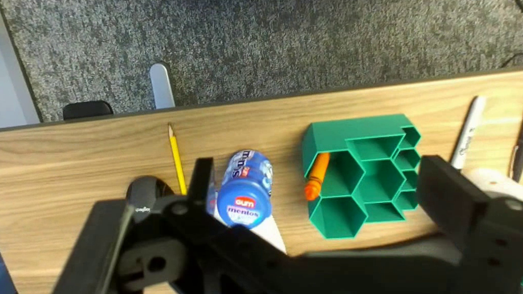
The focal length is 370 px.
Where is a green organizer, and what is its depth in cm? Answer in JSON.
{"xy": [357, 129], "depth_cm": 41.4}
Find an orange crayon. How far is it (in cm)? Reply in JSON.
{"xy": [317, 176], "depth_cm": 37.5}
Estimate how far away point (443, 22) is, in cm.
108.8
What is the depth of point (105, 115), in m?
0.498
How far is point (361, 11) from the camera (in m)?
1.105
